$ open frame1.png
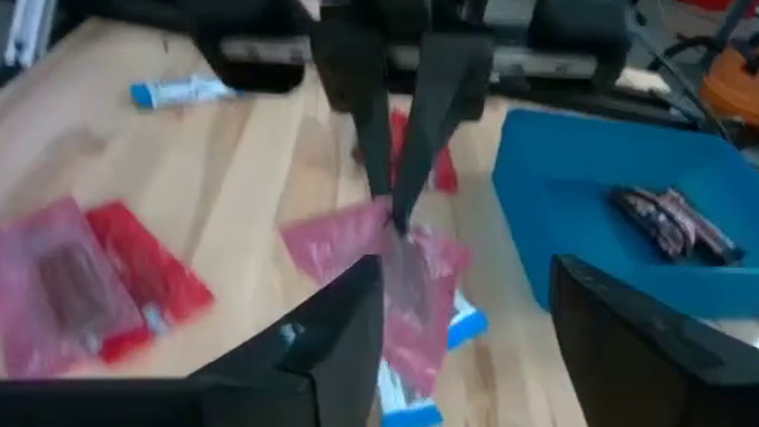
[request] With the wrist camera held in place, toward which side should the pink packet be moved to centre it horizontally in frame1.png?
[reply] Right.
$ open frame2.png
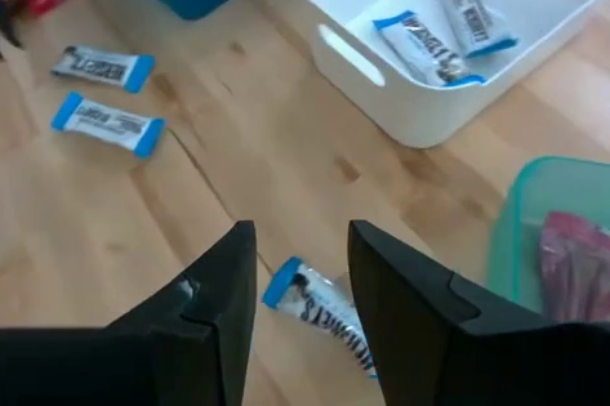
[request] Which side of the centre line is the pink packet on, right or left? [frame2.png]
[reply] Right.
